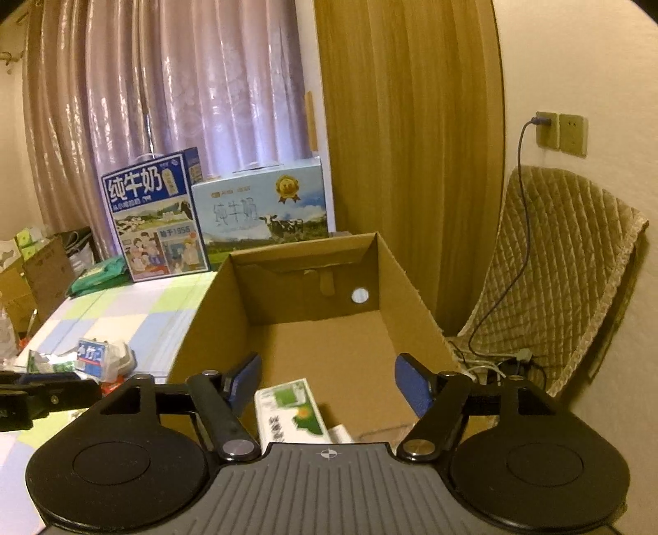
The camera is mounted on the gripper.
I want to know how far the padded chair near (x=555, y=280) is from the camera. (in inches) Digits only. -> 20.5
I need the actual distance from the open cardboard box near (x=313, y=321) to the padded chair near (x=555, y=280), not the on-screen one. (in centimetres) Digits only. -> 51.1
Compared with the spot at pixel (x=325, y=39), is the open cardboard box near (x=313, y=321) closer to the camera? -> yes
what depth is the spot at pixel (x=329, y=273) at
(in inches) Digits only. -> 17.0
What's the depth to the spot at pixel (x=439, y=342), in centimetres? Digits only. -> 21.7
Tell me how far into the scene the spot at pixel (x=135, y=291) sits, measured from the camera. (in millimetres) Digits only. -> 625
